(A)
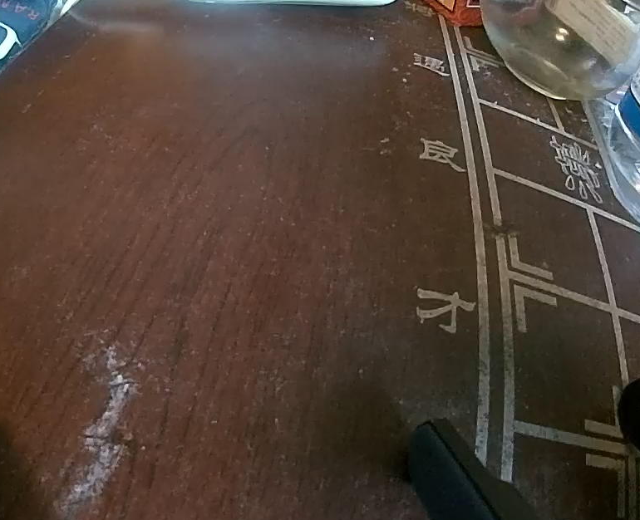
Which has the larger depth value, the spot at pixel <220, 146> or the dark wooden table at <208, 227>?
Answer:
The spot at pixel <220, 146>, it's more distant.
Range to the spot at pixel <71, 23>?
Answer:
7.8 in.
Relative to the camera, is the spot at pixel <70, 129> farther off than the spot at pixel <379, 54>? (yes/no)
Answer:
No
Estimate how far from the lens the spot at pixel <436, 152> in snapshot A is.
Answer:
It's roughly 7.0 in from the lens.
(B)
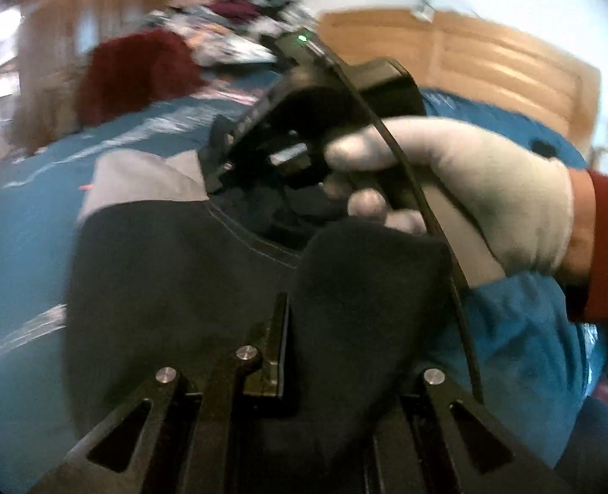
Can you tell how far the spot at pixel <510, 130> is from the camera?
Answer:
Close to 16.7 in.
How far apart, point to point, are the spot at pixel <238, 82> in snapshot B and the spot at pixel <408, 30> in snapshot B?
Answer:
Roughly 33.1 in in a straight line.
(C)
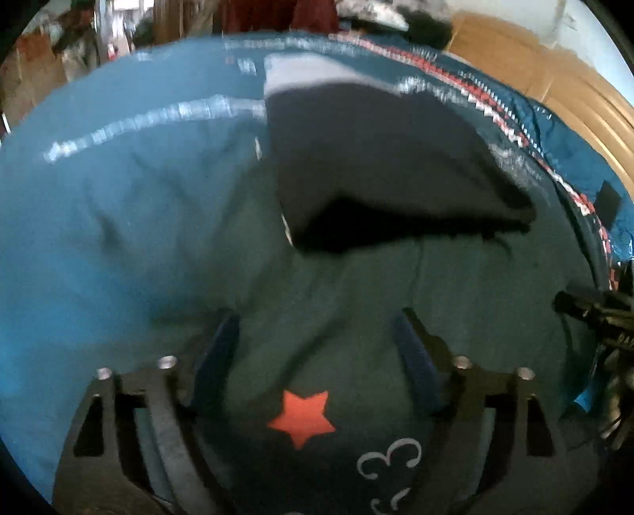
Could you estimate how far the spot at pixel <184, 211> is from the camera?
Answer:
5.3 in.
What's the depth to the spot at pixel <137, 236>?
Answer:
Depth: 4.6 in.
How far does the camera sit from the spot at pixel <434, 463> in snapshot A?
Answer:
The camera is 3.8 in from the spot at pixel <434, 463> in snapshot A.
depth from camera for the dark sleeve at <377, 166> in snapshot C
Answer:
Around 5.9 in.
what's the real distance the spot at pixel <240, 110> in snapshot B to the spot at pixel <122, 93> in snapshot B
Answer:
Around 31.1 in, point to point.
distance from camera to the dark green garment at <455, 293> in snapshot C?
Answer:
Looks like 5.0 in.
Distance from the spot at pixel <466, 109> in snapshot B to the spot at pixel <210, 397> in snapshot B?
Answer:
28.6 in or so.
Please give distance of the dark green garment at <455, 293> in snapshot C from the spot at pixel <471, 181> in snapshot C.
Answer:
I'd say 4.3 in.
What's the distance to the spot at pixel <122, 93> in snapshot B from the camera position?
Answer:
It's about 34.0 in away.
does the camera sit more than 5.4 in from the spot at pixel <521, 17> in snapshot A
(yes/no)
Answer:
Yes
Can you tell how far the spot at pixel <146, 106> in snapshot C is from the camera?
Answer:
About 8.2 in from the camera.
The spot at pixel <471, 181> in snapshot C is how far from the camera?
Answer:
I'd estimate 6.7 in.
